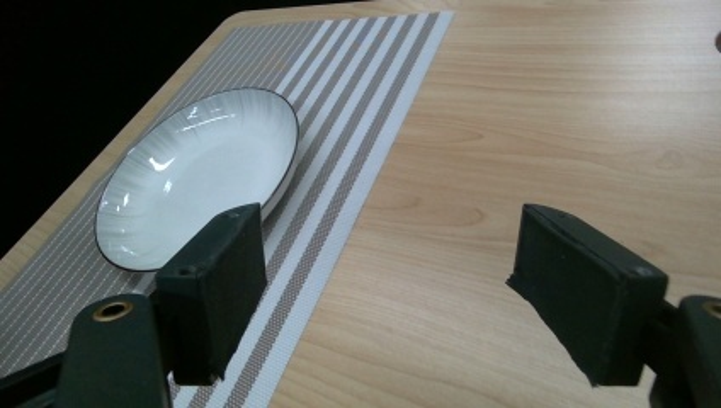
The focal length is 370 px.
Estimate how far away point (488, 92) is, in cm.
28.0
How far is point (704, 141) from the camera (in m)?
0.207
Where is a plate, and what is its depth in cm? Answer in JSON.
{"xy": [208, 165], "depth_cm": 33.4}
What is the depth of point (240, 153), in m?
0.331
